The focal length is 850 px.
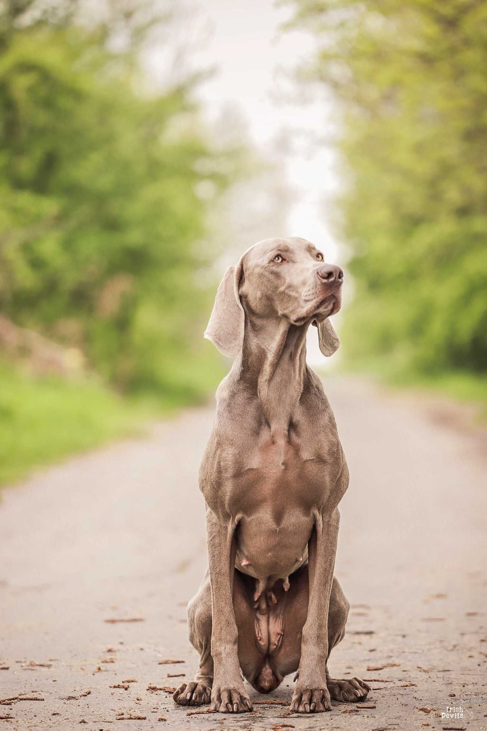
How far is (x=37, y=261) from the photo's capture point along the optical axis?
15000 mm

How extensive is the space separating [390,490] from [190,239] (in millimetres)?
10382

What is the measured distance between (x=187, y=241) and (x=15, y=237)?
616 cm

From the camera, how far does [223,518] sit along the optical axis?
343 centimetres

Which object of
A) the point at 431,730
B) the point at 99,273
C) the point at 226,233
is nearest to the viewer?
the point at 431,730

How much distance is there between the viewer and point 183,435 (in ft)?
49.8

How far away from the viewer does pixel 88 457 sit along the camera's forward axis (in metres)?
12.2

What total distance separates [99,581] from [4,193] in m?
8.94

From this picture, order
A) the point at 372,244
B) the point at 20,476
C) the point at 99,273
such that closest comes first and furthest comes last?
the point at 20,476, the point at 99,273, the point at 372,244

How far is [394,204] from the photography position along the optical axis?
1864 centimetres

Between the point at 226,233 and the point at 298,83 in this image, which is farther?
the point at 226,233

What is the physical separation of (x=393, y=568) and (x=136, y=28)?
46.0 feet

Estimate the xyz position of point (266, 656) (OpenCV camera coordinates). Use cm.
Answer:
(10, 123, 361)

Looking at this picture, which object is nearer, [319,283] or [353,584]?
[319,283]

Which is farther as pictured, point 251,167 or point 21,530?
point 251,167

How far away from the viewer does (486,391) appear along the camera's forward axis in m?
20.1

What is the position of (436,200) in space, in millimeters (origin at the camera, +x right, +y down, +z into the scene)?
(3766, -3217, 16625)

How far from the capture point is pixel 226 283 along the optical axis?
3561mm

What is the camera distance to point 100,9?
1634 centimetres

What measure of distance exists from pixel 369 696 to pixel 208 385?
24146 mm

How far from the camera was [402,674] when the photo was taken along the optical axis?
382 cm

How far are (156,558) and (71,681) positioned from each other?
9.47 feet

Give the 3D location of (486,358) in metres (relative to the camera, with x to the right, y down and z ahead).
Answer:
(7.37, -0.22, 25.89)
